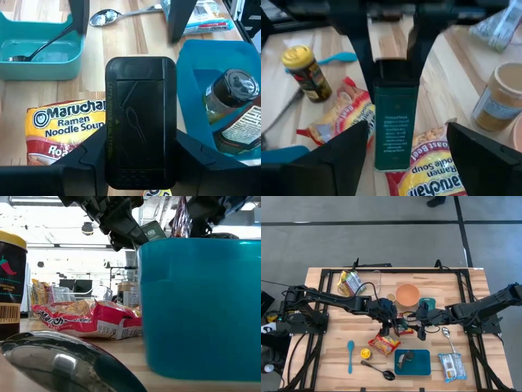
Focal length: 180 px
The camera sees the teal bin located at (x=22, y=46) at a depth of 30.0 centimetres.
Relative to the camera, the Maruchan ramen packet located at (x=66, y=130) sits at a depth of 19.9 centimetres.
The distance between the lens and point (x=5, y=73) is 24.4 centimetres.
